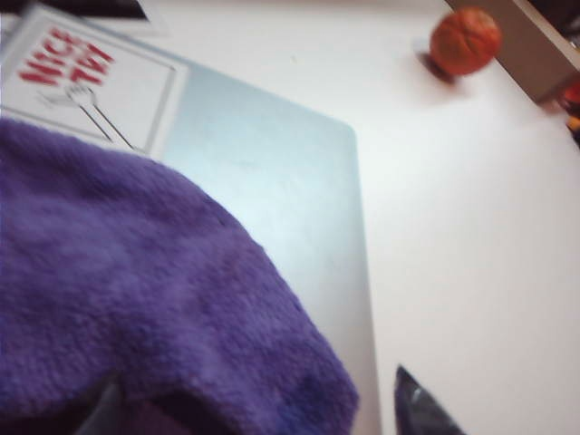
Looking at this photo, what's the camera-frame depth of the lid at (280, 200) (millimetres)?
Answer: 244 mm
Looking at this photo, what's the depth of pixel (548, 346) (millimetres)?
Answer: 322 mm
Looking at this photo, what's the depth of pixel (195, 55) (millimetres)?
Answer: 313 mm
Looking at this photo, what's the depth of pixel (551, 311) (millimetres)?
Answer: 348 mm
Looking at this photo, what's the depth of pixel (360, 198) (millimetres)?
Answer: 279 mm
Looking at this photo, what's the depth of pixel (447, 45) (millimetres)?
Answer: 465 mm
